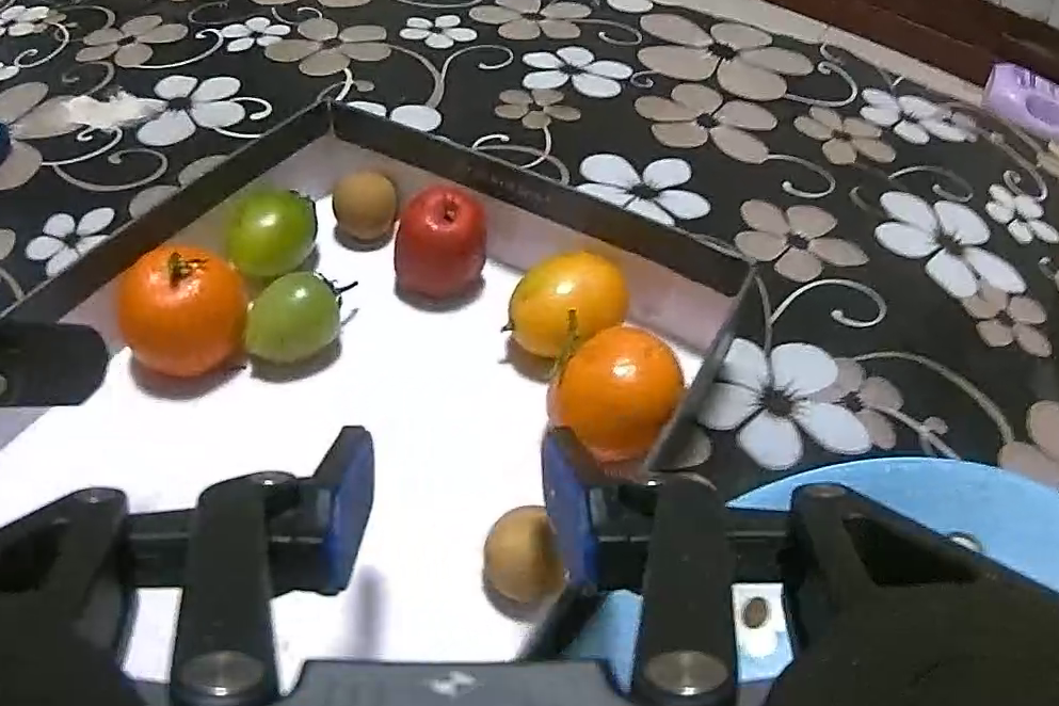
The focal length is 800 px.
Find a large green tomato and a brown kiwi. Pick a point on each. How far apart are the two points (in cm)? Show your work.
Large green tomato: at (269, 238), depth ≈ 26.6 cm
Brown kiwi: at (364, 199), depth ≈ 29.0 cm
Gap in the image plane ≈ 3.3 cm
Depth gap = 29.0 − 26.6 = 2.4 cm
Distance = √(gap in the image plane² + depth gap²) = √(3.3² + 2.4²) = 4.1 cm
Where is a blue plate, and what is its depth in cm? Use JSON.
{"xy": [1027, 527], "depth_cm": 16.8}
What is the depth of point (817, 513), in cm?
8.1
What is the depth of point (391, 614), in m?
0.186
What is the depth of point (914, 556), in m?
0.071
